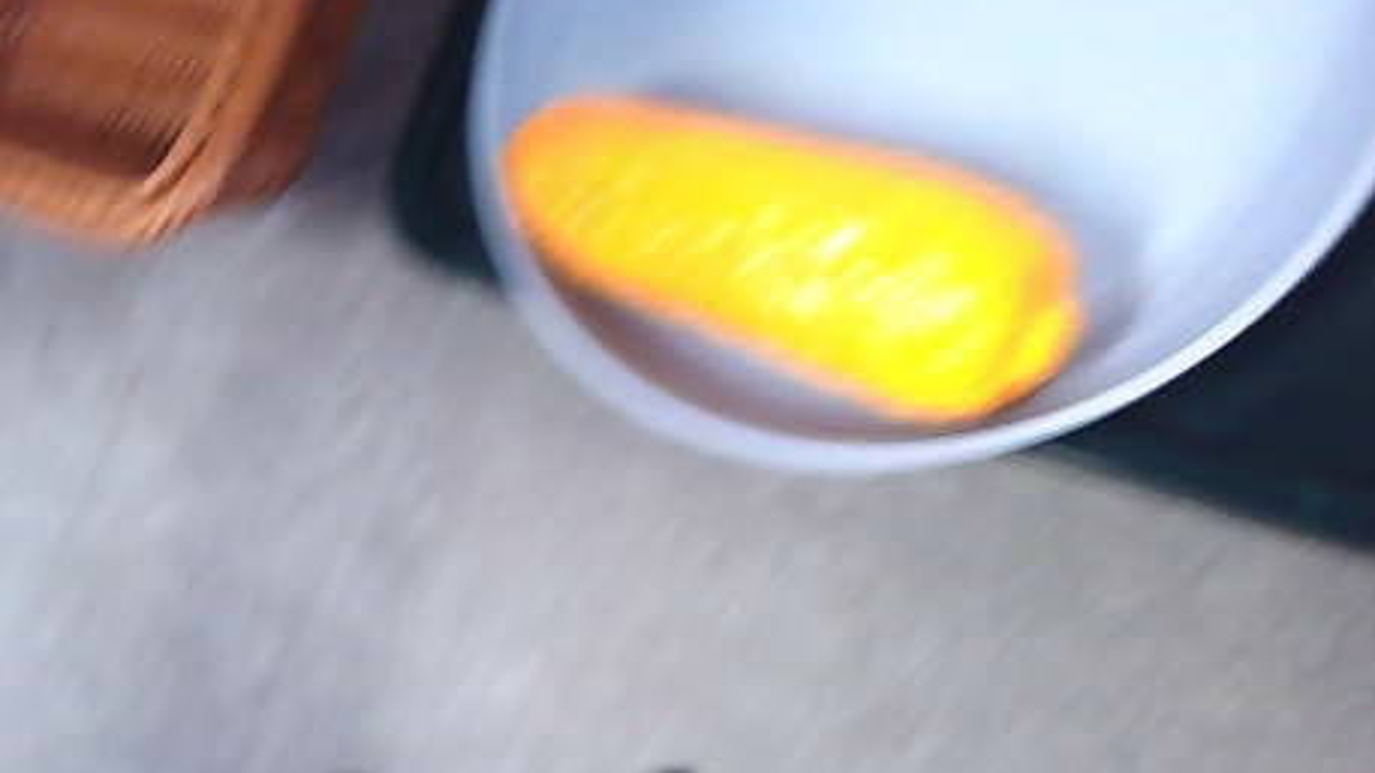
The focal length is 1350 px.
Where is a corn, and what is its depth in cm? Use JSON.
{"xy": [798, 263], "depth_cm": 26.8}
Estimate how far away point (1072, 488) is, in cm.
28.2
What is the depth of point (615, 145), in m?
0.296
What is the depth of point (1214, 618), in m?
0.265
